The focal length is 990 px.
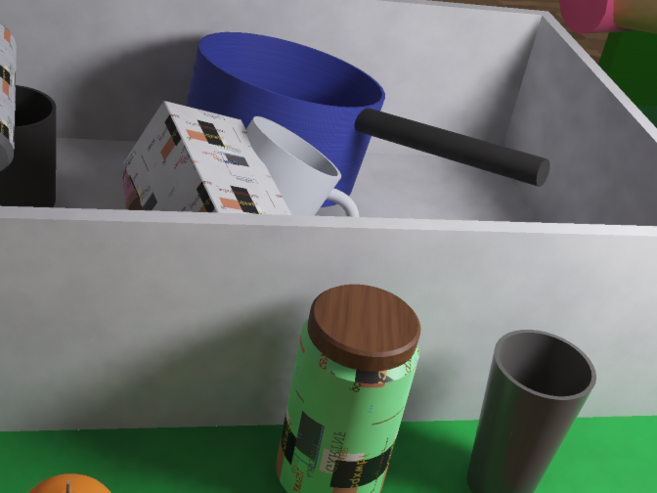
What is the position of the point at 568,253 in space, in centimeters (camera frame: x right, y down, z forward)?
(16.0, 0.5, 65.5)

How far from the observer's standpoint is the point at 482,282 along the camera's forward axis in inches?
25.80

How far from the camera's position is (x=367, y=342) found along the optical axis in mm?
568

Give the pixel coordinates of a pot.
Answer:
(325, 121)

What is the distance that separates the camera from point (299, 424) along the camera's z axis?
0.607 meters

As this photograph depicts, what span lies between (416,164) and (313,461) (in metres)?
0.488

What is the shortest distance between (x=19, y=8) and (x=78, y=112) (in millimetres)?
115

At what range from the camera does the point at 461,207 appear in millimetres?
979

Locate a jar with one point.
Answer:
(348, 391)

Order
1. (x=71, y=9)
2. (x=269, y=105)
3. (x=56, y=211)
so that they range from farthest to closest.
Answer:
(x=71, y=9) > (x=269, y=105) > (x=56, y=211)

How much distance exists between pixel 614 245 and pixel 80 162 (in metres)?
0.512

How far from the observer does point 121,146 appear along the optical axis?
97.0 cm

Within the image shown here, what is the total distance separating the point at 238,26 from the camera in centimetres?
93.1

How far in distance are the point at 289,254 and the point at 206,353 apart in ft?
0.303

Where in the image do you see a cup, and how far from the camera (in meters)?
(525,414), 0.607 meters

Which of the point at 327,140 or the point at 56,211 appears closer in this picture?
the point at 56,211

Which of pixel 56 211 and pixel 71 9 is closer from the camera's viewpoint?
pixel 56 211

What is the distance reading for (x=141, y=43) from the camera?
0.923 meters

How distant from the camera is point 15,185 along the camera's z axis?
2.681 ft

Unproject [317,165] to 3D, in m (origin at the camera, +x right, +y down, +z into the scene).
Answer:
(-0.009, -0.064, 0.788)
